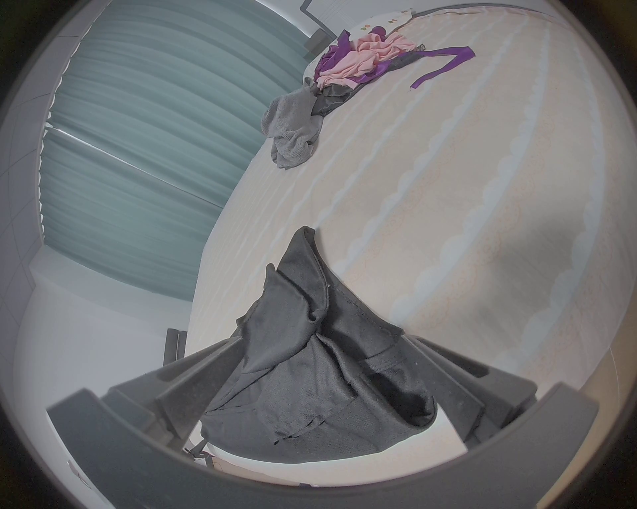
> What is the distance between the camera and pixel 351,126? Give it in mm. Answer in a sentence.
I'd estimate 265mm.
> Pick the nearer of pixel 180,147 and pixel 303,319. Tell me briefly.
Pixel 303,319, by the look of it.
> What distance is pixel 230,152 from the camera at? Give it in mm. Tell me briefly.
Looks like 1243mm.
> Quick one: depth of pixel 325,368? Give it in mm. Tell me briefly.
Somewhere near 126mm.
